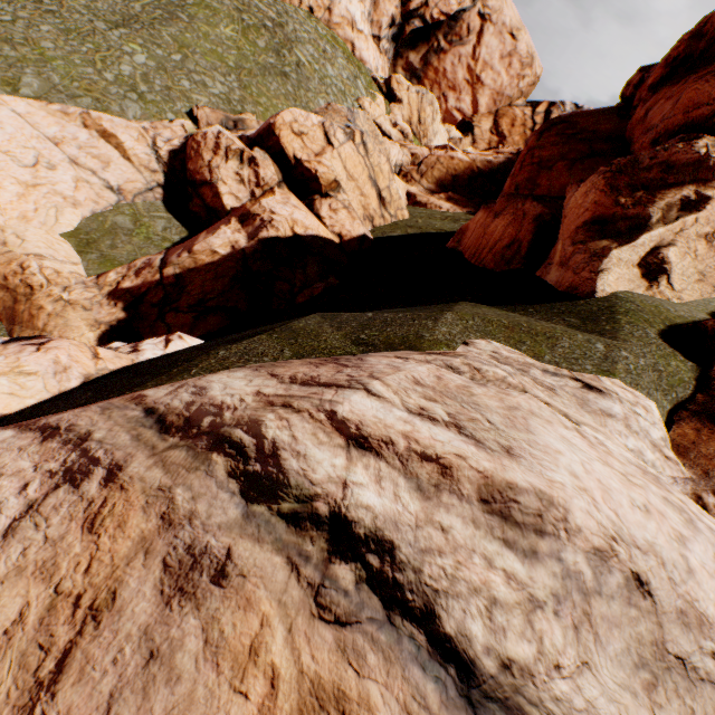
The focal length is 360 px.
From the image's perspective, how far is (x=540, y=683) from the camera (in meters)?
1.32

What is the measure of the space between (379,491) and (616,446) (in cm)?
224

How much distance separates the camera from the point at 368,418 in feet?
7.03

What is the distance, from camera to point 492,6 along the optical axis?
4897cm

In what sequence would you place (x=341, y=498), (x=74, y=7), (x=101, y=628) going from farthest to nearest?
(x=74, y=7) > (x=341, y=498) > (x=101, y=628)

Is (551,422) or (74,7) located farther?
(74,7)

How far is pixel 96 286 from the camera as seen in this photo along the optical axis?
15508 millimetres

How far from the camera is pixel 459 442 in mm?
1957

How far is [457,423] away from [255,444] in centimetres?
117

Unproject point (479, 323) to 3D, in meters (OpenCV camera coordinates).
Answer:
(1.81, -0.50, 5.28)

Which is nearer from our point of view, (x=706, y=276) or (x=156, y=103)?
(x=706, y=276)

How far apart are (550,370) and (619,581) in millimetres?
3053

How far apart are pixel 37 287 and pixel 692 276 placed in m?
19.9

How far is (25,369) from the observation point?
5.27 m

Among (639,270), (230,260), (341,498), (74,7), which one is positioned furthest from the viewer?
(74,7)

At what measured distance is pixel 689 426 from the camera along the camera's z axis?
4.02 metres

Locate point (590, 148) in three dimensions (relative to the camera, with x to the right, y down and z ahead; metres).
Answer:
(7.62, -6.85, 11.70)

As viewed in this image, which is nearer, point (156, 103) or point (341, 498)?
point (341, 498)

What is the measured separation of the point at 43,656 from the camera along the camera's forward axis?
3.67 feet

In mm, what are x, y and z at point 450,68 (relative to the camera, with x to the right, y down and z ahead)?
(13626, -42183, 52219)

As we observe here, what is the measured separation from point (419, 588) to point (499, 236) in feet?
43.4

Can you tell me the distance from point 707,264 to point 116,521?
10.2 meters

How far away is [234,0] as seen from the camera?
3272 cm
